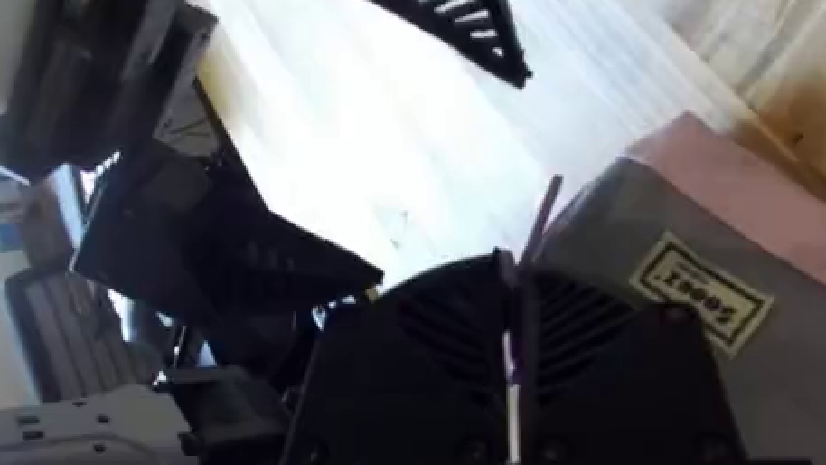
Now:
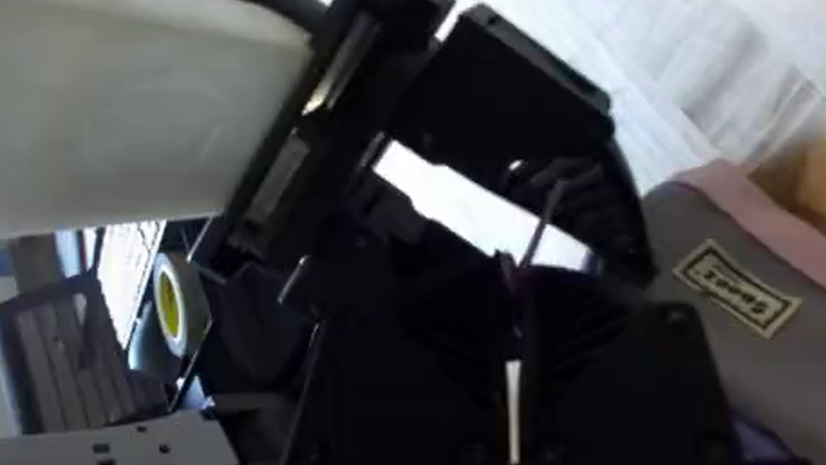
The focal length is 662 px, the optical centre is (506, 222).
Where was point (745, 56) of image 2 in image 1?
out of view
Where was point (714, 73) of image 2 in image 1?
out of view
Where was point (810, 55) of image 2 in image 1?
out of view
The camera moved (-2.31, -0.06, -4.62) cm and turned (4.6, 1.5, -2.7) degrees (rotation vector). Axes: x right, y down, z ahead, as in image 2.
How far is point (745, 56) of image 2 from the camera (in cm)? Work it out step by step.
Match in image 1: out of view, so can't triangulate
Estimated depth ≈ 27.7 cm
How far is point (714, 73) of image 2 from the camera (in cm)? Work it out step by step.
Match in image 1: out of view, so can't triangulate
Estimated depth ≈ 28.8 cm
